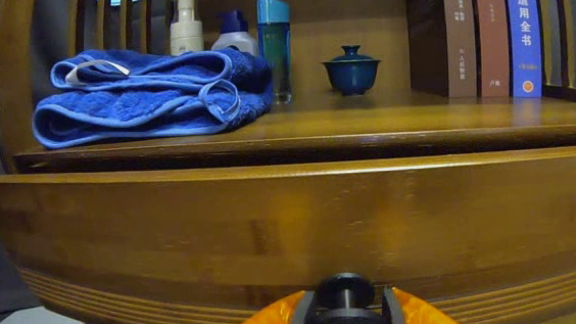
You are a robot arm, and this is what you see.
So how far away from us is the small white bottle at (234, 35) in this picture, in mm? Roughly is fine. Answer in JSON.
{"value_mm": 402}

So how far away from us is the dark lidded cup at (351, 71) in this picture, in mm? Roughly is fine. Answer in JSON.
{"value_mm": 387}

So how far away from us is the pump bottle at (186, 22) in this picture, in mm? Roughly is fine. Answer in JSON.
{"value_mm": 393}

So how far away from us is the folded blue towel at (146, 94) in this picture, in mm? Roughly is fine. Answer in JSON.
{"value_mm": 222}

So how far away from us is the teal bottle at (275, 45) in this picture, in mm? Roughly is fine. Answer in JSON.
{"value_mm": 376}

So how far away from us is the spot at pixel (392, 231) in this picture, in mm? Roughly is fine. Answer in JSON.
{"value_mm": 138}

